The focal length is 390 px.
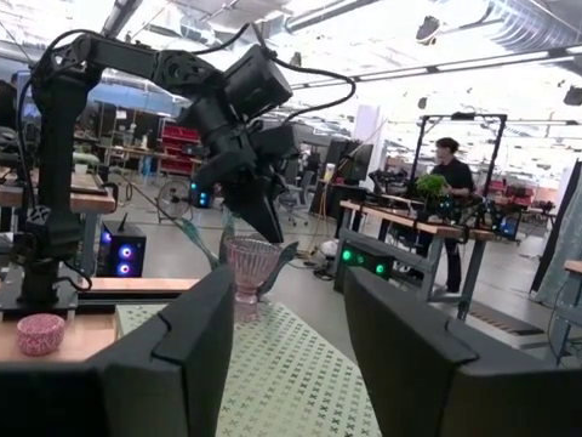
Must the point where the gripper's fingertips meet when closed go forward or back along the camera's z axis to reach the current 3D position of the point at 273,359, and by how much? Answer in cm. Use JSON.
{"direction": "forward", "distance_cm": 26.7}

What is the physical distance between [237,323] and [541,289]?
407.2cm

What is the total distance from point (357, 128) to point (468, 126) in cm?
132.7

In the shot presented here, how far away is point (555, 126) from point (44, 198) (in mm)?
5591

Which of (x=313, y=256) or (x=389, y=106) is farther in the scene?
(x=389, y=106)

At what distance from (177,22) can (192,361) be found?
17.842 ft

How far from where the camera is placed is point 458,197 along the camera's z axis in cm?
338.4

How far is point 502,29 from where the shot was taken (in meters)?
3.628

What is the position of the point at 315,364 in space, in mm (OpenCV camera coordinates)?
(23, 141, 384)

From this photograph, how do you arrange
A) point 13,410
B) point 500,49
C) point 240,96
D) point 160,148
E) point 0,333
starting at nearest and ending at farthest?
point 13,410 → point 240,96 → point 0,333 → point 500,49 → point 160,148

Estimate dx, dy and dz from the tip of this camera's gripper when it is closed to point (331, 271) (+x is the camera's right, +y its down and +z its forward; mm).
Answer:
(402, 519, 3954)

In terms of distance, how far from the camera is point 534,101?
4830 mm

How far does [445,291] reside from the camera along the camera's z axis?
347.1 centimetres

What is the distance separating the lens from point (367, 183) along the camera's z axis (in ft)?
14.597

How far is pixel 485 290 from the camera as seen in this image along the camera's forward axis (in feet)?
13.911

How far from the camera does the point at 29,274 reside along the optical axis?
2.017 ft

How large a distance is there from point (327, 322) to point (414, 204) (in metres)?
1.328

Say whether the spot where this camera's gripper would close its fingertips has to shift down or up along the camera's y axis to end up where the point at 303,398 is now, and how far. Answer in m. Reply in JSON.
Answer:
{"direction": "down", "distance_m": 0.130}

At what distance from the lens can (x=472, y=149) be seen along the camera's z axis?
4226mm

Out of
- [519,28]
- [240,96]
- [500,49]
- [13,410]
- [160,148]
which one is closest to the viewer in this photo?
[13,410]

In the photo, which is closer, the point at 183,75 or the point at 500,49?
the point at 183,75

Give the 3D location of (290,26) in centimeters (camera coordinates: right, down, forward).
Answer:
(-1.4, -211.4, 431.7)

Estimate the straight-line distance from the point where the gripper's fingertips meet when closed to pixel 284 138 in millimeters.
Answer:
399

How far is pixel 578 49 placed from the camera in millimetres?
3706

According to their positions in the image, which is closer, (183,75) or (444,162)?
(183,75)

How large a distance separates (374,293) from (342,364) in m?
0.333

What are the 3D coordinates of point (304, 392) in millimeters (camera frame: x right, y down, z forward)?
(11, 147, 334)
